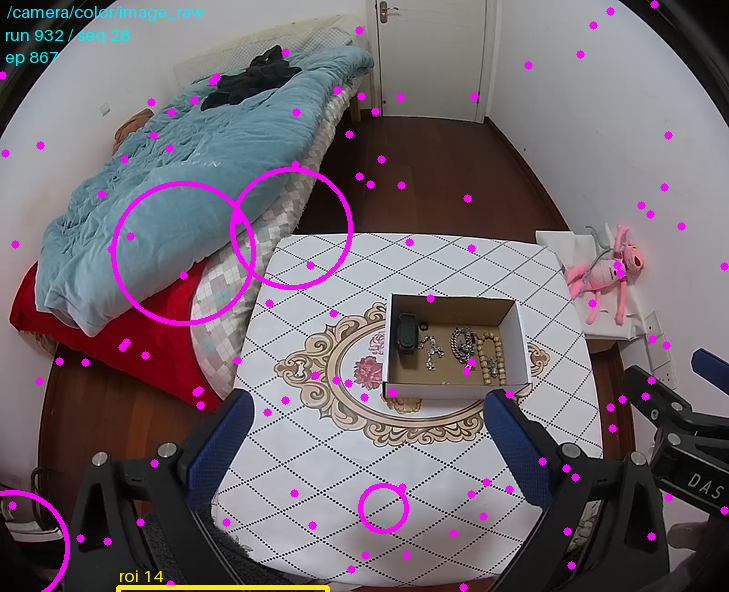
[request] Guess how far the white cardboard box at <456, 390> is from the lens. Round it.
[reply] 12 inches.
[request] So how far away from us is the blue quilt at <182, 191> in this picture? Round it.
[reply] 15 inches.
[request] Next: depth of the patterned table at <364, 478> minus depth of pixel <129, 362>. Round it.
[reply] -8 inches.
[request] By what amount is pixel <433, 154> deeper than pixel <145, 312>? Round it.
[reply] 44 inches.
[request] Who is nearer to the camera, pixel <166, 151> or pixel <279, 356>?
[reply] Pixel <279, 356>.
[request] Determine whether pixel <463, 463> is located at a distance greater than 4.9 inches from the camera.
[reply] Yes.
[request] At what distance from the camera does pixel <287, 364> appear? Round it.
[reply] 15 inches.
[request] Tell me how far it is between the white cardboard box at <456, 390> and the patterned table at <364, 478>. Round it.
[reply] 6 inches.
